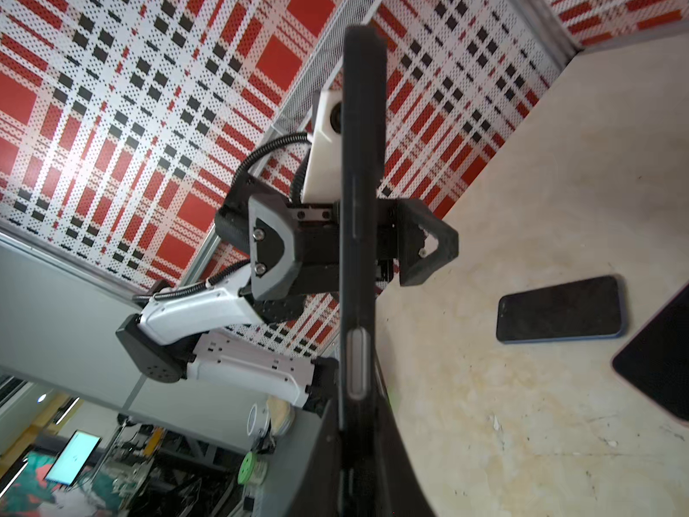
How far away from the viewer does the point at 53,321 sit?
77.4cm

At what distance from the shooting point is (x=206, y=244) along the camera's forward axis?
701 millimetres

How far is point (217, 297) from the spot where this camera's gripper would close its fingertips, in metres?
0.312

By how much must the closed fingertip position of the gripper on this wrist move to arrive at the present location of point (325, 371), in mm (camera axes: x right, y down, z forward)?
(-34, 138, 421)

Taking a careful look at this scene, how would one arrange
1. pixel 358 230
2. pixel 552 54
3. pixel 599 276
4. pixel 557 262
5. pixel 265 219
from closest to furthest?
pixel 358 230
pixel 265 219
pixel 599 276
pixel 557 262
pixel 552 54

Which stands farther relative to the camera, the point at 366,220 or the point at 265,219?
the point at 265,219

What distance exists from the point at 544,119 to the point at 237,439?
1.235 meters

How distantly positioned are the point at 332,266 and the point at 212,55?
1.899 ft

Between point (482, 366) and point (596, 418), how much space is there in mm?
142

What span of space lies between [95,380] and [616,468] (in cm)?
116.1

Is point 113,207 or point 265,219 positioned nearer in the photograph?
point 265,219

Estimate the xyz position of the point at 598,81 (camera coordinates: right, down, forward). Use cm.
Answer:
(44.8, -29.3, 49.4)

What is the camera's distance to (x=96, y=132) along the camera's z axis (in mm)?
609

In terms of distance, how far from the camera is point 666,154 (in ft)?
1.141

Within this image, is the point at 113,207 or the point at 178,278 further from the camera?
the point at 178,278

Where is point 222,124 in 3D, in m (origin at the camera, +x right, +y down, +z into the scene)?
(-0.261, -0.269, 0.623)

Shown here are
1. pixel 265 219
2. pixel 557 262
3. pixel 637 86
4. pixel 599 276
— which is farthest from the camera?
pixel 637 86

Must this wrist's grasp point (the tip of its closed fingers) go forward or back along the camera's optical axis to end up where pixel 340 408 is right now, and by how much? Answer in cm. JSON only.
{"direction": "back", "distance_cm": 2.0}

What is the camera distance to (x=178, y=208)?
0.685 metres

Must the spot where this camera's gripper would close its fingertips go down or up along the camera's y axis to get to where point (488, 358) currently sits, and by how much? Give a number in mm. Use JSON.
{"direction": "down", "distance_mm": 86}

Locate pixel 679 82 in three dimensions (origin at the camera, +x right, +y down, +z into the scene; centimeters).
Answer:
(45.4, -22.4, 37.6)

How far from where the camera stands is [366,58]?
0.231 ft

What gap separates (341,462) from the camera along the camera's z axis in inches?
2.88

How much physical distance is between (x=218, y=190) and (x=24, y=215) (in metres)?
0.424

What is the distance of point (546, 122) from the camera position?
0.555 meters

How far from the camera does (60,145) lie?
61.3 cm

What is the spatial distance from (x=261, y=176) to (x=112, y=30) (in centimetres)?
35.2
